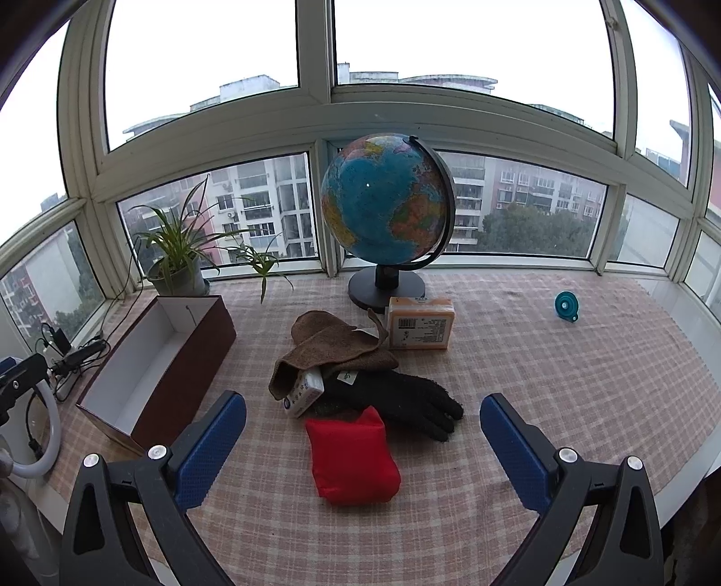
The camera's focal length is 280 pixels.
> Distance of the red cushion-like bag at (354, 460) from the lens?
The red cushion-like bag at (354, 460) has a depth from the camera of 29.0cm.
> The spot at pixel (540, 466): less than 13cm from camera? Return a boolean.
True
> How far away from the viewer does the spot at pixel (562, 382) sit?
Measured from the camera, the spot at pixel (562, 382) is 39.6cm away.
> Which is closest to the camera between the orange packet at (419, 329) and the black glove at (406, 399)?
Looking at the orange packet at (419, 329) and the black glove at (406, 399), what sits nearer the lens is the black glove.
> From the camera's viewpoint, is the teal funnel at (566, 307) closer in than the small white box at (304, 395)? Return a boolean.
False
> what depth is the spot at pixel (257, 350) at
The z-distance from the camera to the spot at pixel (257, 350) is 50.0cm.
